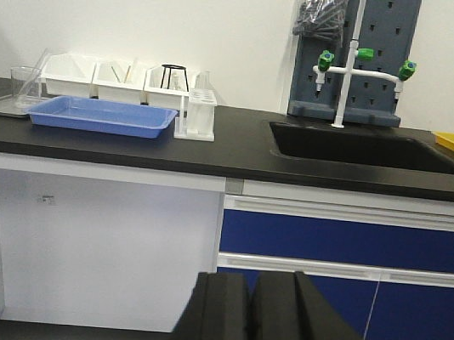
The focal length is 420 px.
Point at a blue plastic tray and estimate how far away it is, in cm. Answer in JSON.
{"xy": [93, 121], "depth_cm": 96.9}
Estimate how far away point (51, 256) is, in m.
1.357
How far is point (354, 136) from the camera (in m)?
1.412
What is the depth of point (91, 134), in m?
0.970
